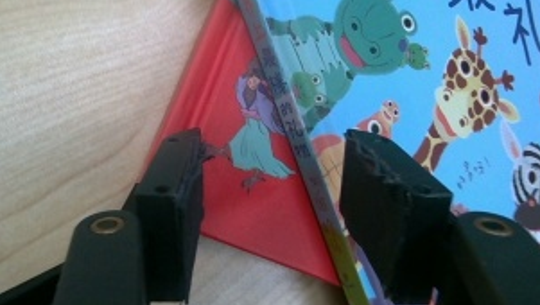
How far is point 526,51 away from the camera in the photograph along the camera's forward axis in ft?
0.589

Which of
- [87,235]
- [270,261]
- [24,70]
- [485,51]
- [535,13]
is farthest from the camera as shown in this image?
[535,13]

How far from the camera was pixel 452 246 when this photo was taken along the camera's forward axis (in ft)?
0.239

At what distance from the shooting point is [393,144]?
0.308ft

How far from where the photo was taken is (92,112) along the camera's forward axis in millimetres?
108

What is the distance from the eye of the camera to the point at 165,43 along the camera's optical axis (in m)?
0.121

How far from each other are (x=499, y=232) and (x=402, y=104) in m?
0.074

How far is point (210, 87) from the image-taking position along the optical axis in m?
0.115

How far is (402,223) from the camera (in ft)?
0.247

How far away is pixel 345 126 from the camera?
0.125 metres

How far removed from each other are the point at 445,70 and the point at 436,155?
0.108 ft

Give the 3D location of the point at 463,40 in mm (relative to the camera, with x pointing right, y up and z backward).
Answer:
(75, 44, -159)

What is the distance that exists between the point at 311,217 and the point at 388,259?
1.85 inches

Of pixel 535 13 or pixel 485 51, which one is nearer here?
pixel 485 51

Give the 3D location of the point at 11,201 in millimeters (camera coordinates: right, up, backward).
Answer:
(-68, -13, -96)

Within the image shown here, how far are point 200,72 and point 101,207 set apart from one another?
0.158ft

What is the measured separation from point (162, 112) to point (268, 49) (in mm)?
37

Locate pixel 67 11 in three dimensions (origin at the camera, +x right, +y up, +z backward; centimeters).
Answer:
(-5.9, 4.1, -10.8)

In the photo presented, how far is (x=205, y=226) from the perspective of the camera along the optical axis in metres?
0.109

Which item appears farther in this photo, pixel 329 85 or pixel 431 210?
pixel 329 85

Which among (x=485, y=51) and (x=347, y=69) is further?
(x=485, y=51)

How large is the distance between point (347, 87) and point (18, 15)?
99 millimetres

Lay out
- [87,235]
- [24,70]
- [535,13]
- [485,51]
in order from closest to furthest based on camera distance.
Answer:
[87,235] < [24,70] < [485,51] < [535,13]
